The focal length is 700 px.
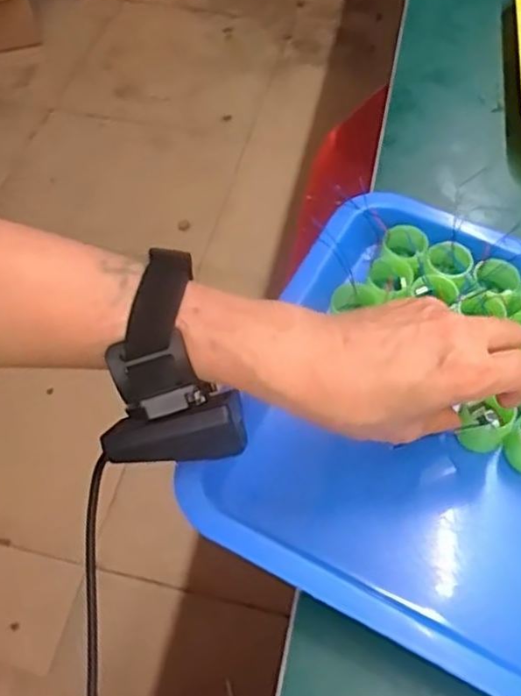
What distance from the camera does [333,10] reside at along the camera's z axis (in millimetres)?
1801

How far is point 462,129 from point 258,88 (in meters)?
1.170

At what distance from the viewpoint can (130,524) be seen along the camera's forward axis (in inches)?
44.09

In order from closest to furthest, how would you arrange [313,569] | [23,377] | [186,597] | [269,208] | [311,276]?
[313,569] → [311,276] → [186,597] → [23,377] → [269,208]

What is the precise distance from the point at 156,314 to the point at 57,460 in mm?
989

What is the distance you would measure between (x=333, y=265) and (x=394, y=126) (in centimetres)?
18.9

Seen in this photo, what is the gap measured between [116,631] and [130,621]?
0.023 meters

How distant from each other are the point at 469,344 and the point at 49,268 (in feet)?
0.650

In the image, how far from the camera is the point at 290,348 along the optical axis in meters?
0.331

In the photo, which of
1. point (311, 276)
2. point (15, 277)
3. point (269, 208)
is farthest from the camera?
point (269, 208)

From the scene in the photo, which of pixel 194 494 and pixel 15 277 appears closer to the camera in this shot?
pixel 15 277

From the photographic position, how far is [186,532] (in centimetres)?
110.9

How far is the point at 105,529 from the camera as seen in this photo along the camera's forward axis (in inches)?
44.05

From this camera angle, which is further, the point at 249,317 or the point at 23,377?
the point at 23,377

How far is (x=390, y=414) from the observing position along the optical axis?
1.103ft

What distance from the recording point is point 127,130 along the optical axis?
1.625 metres

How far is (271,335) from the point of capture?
0.332 meters

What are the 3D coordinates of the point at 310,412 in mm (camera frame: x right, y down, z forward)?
(23, 29, 334)

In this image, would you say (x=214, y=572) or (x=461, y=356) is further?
(x=214, y=572)

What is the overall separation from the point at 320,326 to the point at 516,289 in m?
0.163

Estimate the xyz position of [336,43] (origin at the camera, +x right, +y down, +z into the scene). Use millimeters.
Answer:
(198, -800, 1766)

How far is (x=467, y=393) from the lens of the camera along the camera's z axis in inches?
12.88

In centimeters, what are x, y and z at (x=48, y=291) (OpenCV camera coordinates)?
(-9.5, -2.6, 31.0)
